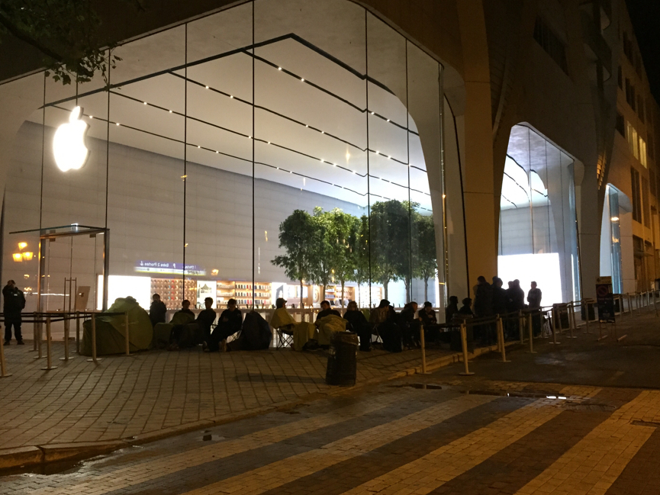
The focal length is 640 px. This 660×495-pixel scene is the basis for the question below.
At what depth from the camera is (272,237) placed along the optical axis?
72.5ft

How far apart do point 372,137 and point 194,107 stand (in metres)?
6.07

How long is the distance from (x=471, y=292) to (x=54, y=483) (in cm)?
1613

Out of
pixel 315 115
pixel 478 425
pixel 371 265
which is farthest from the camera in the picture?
pixel 315 115

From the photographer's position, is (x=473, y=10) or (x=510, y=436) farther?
(x=473, y=10)

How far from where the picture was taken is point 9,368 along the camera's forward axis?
12.4 m

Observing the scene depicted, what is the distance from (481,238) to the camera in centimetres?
2046

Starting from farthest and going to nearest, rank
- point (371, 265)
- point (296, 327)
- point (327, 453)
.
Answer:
1. point (371, 265)
2. point (296, 327)
3. point (327, 453)

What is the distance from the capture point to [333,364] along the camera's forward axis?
422 inches

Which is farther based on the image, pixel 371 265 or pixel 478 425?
pixel 371 265

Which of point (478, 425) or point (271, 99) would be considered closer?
point (478, 425)

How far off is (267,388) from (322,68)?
11822 millimetres

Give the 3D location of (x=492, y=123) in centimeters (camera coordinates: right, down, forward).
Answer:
(524, -399, 2089)

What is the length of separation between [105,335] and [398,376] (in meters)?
6.97

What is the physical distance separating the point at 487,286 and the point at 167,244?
1144cm

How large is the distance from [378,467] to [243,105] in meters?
16.9

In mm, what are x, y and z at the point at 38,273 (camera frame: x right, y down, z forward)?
(-8845, 788, 19242)

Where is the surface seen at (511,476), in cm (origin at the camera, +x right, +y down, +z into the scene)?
(154, 195, 554)

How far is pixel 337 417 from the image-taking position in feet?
27.3

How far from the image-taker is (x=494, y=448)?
6520 mm

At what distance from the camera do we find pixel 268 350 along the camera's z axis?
1523cm

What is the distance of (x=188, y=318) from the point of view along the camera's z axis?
16.1 meters

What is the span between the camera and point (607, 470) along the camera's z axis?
5.68 m
